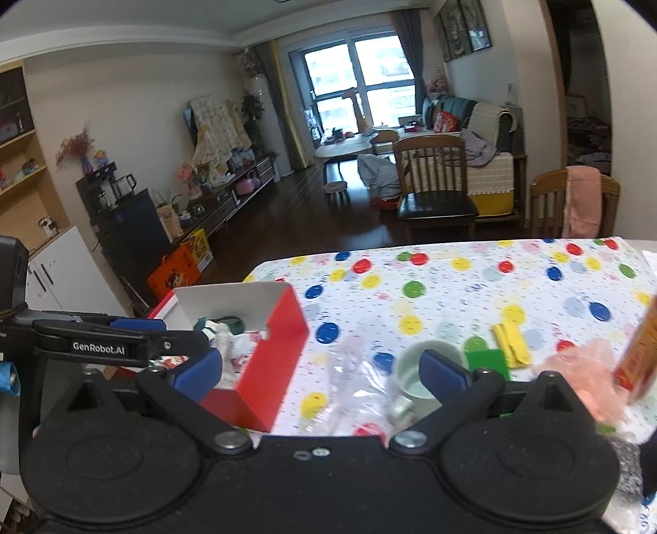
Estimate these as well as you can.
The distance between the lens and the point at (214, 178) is 3.255 meters.
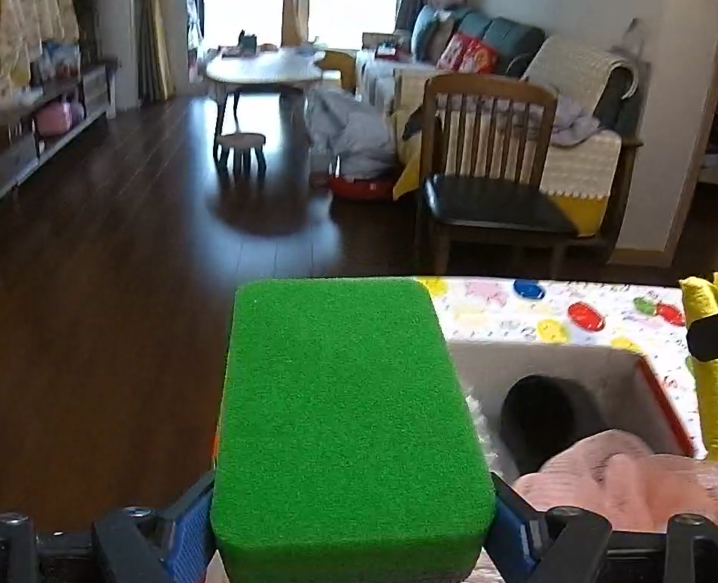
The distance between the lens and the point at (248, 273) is 2.053 meters.
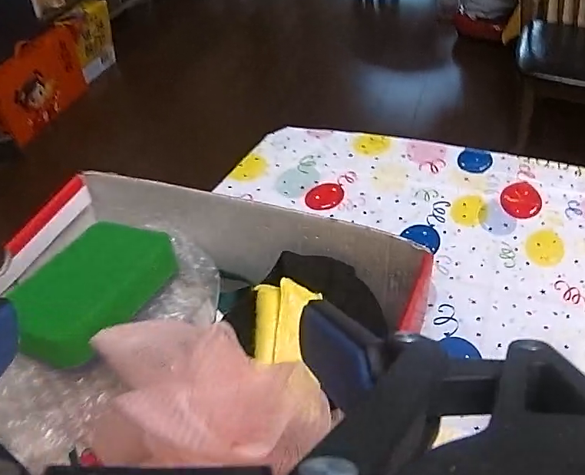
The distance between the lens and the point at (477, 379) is 0.089 meters.
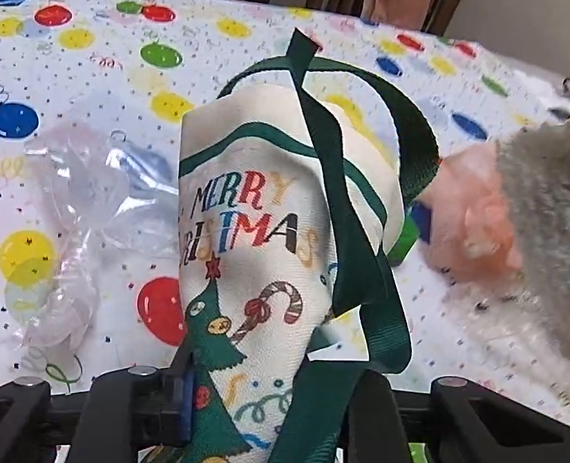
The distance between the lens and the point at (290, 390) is 0.106 meters.
